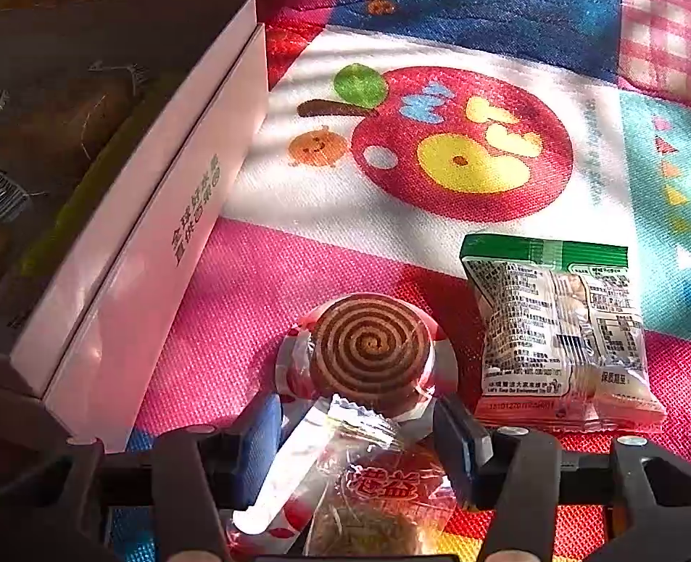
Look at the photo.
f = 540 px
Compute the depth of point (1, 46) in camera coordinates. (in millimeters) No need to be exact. About 247 millimetres
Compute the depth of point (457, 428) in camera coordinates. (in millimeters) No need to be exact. About 109 millimetres
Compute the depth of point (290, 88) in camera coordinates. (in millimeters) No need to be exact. About 292 millimetres
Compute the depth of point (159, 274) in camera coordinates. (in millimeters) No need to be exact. About 170 millimetres
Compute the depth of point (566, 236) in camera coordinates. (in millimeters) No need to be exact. About 225 millimetres
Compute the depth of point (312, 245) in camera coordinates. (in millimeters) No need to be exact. About 217 millimetres
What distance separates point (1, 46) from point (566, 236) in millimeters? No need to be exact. About 321 millimetres
